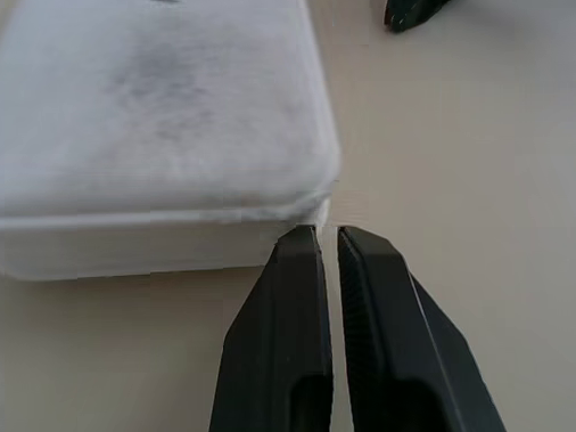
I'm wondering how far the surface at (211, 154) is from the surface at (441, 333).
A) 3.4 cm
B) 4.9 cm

B

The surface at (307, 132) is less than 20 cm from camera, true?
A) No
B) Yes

B

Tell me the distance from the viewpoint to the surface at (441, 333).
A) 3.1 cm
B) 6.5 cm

B

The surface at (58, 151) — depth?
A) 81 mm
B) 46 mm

A

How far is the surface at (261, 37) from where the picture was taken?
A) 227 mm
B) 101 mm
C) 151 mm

B

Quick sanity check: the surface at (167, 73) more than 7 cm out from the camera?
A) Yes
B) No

A

